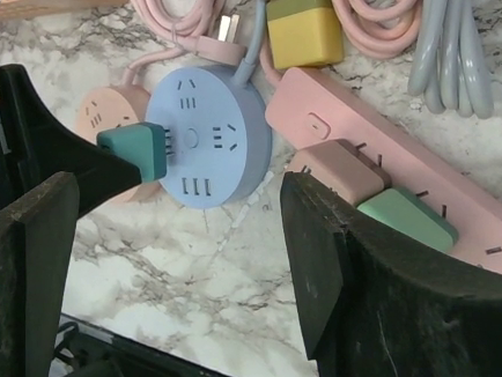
Moving the square teal plug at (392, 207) away from the photo's centre by pulling: which side is the puller on, left or right?
Answer: Right
Which vertical edge of the frame is not the closest one to the square teal plug, left or right?
Answer: Left
From the camera's view, to which side is the pink power strip displaced from the gripper, left or right?
Answer: Right
